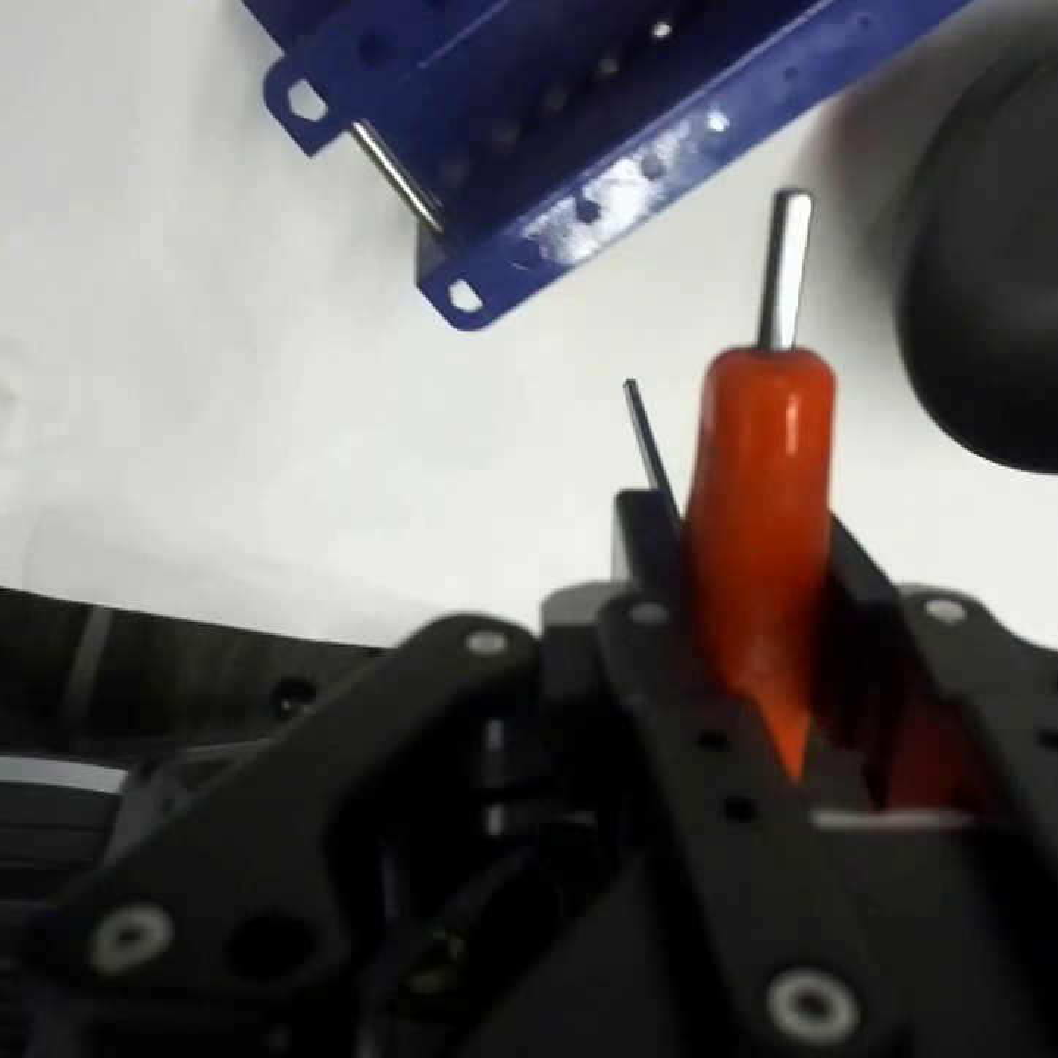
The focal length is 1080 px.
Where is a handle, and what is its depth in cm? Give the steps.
Position in the image: (767, 470)
Edges: (692, 480), (828, 488)
Apparent size = sqrt((828 - 692)^2 + (488 - 480)^2) = 136 px
Real size: about 1.7 cm
Depth = focal length * real size / apparent size = 1080 * 1.7 / 136 = 13.5 cm
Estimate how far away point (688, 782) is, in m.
0.089
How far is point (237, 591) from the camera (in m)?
0.479
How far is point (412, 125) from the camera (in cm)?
35.2
